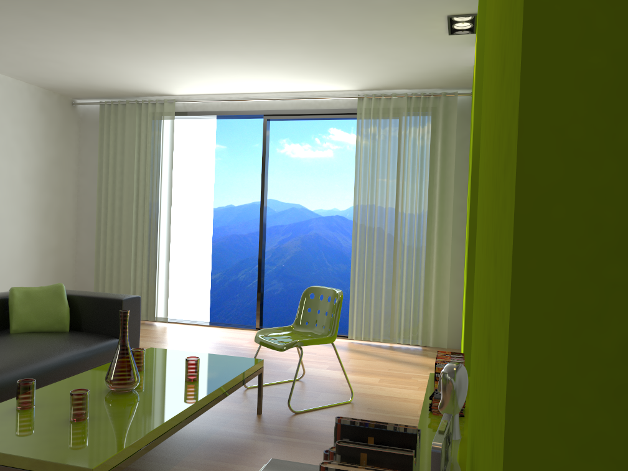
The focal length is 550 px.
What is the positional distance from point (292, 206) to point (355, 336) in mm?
6905

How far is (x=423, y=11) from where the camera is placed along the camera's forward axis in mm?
3619

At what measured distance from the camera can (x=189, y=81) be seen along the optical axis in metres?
5.66

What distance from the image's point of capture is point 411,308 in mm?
5676

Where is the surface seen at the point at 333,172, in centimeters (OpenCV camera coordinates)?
(44, -140, 1230)

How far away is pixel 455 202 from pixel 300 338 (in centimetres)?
258

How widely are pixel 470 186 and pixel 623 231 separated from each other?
291 centimetres

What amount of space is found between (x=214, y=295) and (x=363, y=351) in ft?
24.1

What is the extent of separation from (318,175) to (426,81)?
279 inches

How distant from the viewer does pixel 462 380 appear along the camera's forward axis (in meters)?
2.17

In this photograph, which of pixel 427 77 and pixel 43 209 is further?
pixel 43 209

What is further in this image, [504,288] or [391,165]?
[391,165]

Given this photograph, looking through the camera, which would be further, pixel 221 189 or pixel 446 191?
pixel 221 189

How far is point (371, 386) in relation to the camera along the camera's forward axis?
4195mm

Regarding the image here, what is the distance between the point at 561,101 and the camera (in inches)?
16.1

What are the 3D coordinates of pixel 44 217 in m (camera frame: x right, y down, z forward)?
(-3.08, -0.21, 6.31)

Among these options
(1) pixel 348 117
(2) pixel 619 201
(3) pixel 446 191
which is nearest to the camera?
(2) pixel 619 201

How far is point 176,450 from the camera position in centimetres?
289

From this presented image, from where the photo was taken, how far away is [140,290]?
6482 mm

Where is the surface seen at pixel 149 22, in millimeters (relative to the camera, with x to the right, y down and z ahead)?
(-1195, -1547, 4001)

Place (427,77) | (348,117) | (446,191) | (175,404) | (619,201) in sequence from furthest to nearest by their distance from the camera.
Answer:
(348,117) > (446,191) > (427,77) > (175,404) > (619,201)

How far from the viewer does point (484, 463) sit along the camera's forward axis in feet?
2.17

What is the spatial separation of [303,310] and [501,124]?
142 inches
